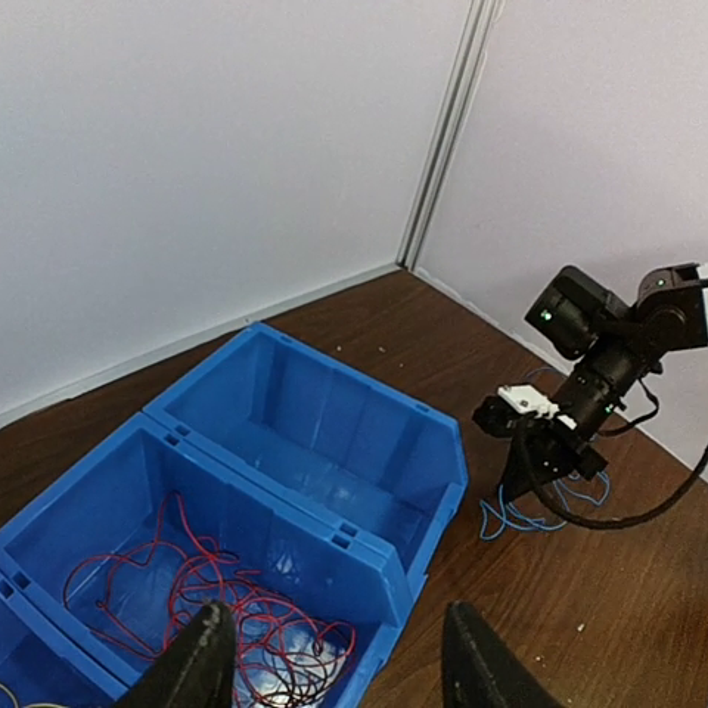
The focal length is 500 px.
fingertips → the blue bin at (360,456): 0.37 m
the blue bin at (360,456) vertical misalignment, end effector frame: 0.18 m down
